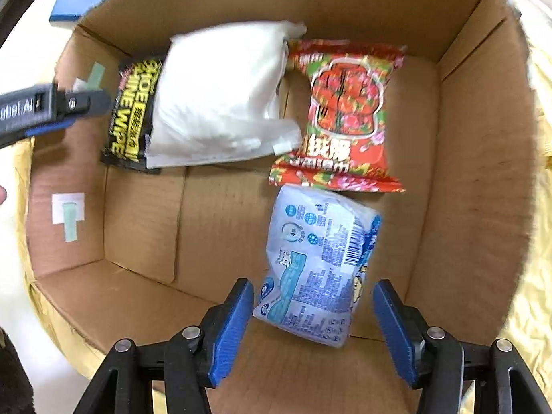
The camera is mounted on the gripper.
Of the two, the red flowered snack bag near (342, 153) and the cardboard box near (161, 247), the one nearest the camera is the red flowered snack bag.
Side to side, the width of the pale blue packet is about 7 centimeters.
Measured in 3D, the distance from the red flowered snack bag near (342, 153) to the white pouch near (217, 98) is 9 centimeters.
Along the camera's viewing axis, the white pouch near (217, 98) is 14 centimeters out.
